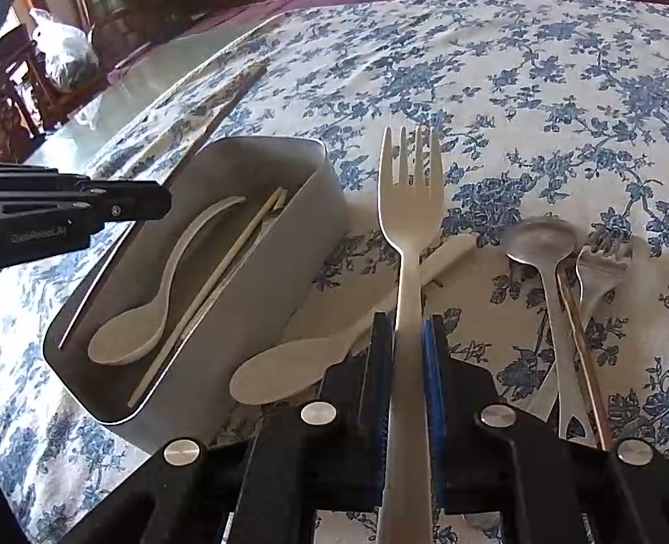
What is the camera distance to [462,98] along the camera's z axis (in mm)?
354

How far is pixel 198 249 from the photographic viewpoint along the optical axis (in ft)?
1.07

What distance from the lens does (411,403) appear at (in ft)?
0.35

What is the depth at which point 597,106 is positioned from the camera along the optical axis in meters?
0.29

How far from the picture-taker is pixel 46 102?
4.276 ft

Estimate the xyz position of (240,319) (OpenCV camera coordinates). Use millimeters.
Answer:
(-48, 24, 222)

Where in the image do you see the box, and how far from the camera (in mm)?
(295, 226), 243 mm

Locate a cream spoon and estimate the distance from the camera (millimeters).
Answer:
[295,367], 227 millimeters

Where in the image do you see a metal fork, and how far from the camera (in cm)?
[600, 270], 19.6 cm

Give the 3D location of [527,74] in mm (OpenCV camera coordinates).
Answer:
(177, -183, 353)

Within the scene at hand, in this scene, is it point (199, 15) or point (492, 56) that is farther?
point (199, 15)

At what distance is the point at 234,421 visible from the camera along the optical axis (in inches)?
8.82

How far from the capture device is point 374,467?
76 millimetres

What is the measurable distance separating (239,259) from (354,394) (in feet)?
0.74

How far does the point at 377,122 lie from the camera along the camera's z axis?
1.207 feet

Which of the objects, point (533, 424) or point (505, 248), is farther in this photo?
point (505, 248)

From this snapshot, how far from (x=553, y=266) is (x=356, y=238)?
0.409 feet

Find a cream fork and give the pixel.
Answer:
(411,232)

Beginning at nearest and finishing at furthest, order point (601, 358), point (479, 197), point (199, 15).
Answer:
point (601, 358)
point (479, 197)
point (199, 15)

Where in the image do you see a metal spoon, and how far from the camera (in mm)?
(542, 244), 228 mm

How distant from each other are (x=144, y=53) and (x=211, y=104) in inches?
50.32

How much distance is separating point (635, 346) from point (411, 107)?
0.28 m
